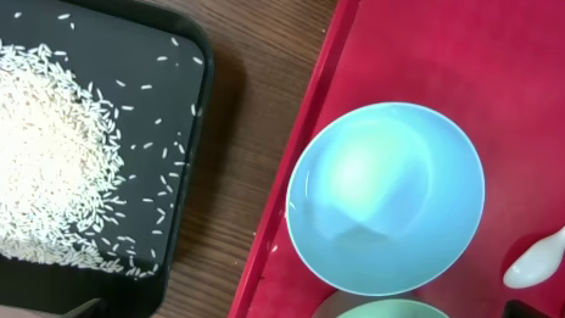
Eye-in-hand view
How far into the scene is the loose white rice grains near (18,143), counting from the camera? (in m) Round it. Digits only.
0.25
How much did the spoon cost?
Can't tell from the photo.
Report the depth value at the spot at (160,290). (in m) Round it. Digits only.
0.25
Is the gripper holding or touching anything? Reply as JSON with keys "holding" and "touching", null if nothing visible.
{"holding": null, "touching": null}
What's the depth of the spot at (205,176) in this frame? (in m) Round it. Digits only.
0.27
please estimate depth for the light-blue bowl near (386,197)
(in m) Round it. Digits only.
0.27
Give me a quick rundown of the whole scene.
A black tray with a pile of white rice sits on the left on a dark wood-grain surface. On the right is a red tray holding a light-blue bowl, part of a mint-green round item at the bottom edge, and a white spoon at the right edge.
